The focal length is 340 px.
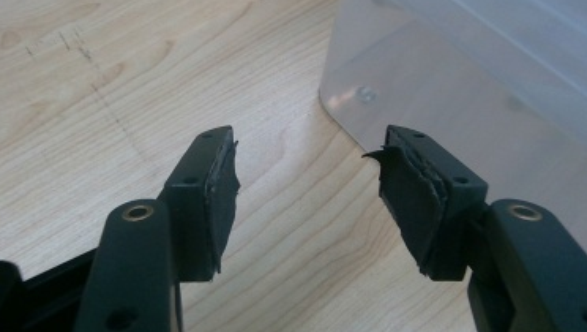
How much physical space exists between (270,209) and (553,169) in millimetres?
115

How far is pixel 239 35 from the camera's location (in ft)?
0.73

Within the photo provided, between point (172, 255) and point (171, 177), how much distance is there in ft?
0.07

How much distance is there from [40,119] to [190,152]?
0.14 meters

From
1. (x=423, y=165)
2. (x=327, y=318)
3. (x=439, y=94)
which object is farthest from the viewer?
(x=327, y=318)

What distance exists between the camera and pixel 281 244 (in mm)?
166

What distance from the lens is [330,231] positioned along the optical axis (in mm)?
171

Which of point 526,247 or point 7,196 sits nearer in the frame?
point 526,247

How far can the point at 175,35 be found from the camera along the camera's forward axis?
218 millimetres

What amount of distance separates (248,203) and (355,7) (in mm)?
103

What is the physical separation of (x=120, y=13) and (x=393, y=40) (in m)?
0.18

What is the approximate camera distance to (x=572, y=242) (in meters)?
0.07

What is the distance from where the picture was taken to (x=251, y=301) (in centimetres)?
15.4

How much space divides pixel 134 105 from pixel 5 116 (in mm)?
69

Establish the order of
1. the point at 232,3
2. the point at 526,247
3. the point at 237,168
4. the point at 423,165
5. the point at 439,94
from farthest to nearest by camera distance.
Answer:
the point at 232,3
the point at 237,168
the point at 439,94
the point at 423,165
the point at 526,247

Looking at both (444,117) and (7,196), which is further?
(7,196)

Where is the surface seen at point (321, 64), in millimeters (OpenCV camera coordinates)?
(17, -65, 218)

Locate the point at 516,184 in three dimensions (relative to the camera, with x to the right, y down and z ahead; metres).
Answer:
(0.082, 0.007, 0.128)

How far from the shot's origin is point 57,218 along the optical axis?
0.16 metres

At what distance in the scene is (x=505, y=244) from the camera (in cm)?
6.6

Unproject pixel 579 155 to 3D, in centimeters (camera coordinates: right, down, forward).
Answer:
(8.5, -0.3, 10.3)

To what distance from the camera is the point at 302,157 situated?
7.38 inches

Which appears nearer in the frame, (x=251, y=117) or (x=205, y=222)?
(x=205, y=222)
